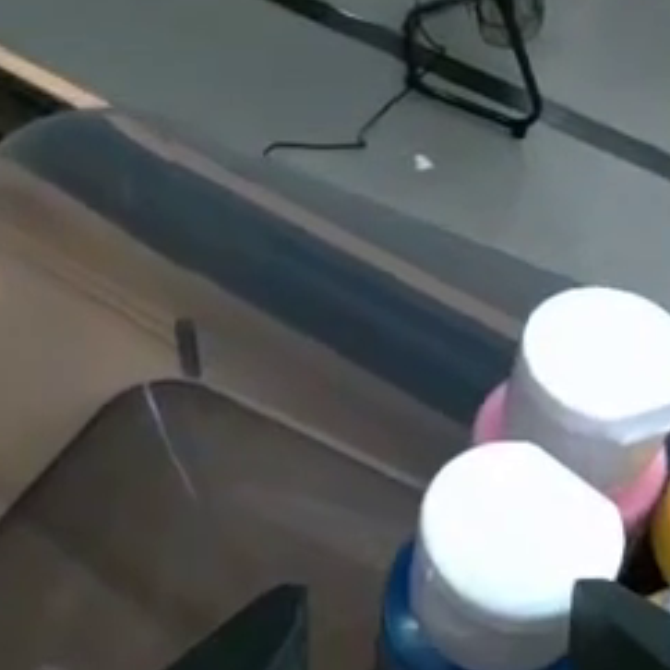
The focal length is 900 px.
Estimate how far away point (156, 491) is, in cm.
23.9
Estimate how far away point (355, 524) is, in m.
0.234
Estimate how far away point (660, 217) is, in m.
1.553
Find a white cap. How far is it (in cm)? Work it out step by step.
Location: (521, 530)
Opposite edges: (444, 653), (562, 466)
Size in the image = √((562 - 444)² + (653 - 466)²) = 221 px
Physical size ≈ 2.9 cm
Depth = focal length × physical size / size in the image = 900 × 2.9 / 221 = 11.8 cm
